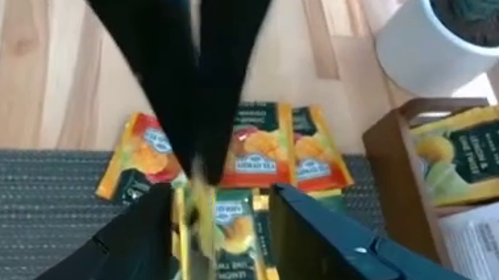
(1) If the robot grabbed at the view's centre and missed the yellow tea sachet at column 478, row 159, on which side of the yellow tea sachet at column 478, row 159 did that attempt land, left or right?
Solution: left
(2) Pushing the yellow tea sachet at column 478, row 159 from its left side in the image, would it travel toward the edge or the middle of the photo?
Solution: the edge
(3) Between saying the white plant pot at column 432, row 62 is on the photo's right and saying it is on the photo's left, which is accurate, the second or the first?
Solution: the first
